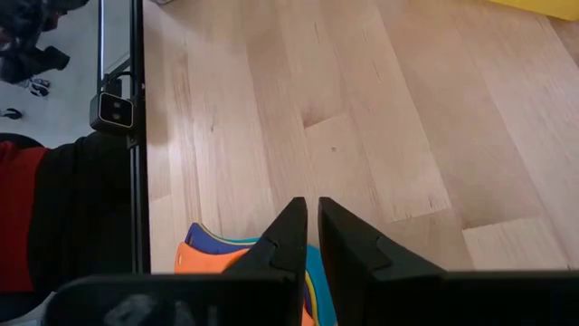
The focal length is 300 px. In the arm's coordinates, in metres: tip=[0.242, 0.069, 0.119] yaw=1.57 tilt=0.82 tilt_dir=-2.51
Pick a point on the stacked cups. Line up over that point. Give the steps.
Stacked cups: pixel (217, 254)
Where the gripper would land: (399, 227)
Offset right in the picture ≈ -0.115 m
Offset up in the picture ≈ -0.019 m
Picture right, in the arm's axes = (cos(yaw), sin(yaw)) = (cos(1.57), sin(1.57)) = (0.001, 1.000)
Picture up, in the arm's axes = (-sin(yaw), cos(yaw)) = (-1.000, 0.001)
Move = offset right × picture right + offset up × picture up = -0.115 × (0.001, 1.000) + (-0.019) × (-1.000, 0.001) = (0.019, -0.115) m
Target = tip + move = (0.242, 0.069) + (0.019, -0.115) = (0.261, -0.046) m
Distance to move = √(0.019² + (-0.115)²) = 0.117 m
Lined up before moving (within 0.02 m)? 0.117 ≥ 0.02, so no
